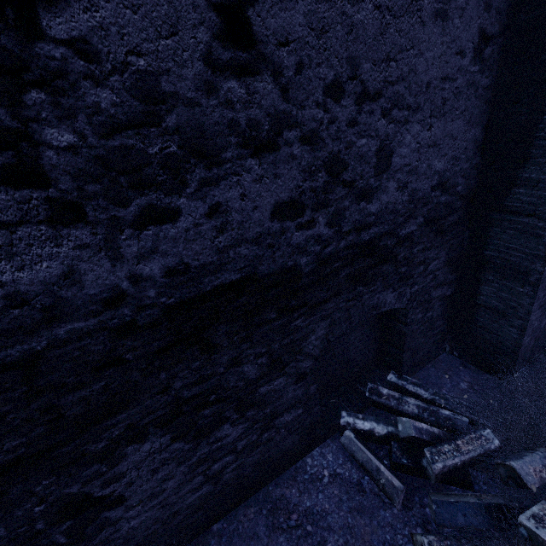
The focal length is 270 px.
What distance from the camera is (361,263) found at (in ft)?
8.36

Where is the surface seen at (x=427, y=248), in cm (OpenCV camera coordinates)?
(174, -27, 307)

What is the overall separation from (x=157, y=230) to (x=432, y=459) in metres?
3.09

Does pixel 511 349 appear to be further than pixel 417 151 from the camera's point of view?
Yes

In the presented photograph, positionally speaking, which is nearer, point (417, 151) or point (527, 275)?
point (417, 151)

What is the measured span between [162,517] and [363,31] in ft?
13.0

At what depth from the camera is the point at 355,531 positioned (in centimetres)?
247

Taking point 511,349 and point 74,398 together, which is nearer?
point 74,398

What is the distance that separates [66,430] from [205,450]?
1075mm

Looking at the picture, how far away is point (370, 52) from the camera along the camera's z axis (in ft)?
6.20

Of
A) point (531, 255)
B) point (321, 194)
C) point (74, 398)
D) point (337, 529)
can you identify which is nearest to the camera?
point (74, 398)

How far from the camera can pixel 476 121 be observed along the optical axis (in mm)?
2783

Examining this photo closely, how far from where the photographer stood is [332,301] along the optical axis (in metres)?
2.51

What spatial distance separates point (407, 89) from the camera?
2166mm

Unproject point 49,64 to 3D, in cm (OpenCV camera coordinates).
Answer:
(-94, -87, 114)

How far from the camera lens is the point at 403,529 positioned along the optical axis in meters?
2.44

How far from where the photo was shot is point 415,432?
9.11 ft

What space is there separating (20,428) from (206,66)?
219cm

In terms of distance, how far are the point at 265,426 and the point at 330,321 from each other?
1.17 m

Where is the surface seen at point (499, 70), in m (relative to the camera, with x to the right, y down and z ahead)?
(2.25, -2.01, 2.71)

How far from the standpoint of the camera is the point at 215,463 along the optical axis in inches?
93.9

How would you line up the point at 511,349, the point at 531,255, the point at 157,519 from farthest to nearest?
the point at 511,349 → the point at 531,255 → the point at 157,519

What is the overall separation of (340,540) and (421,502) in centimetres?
85
